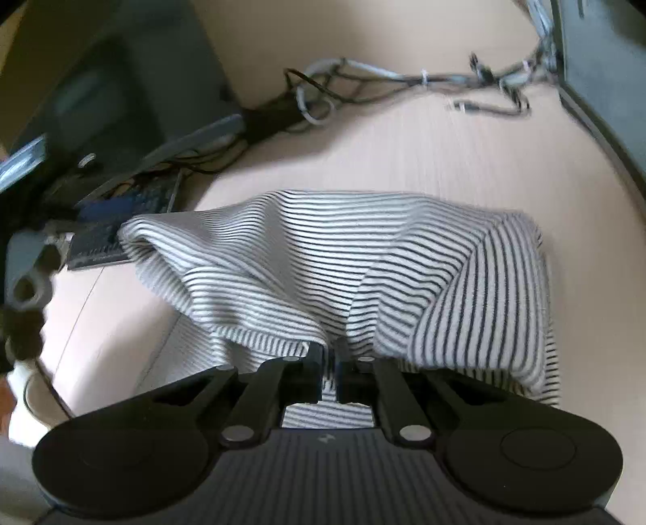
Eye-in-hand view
Depth reading at the pale wood worktop at column 464, row 154? (Use skip if it's out of view.) Answer: 26.2 cm or so.
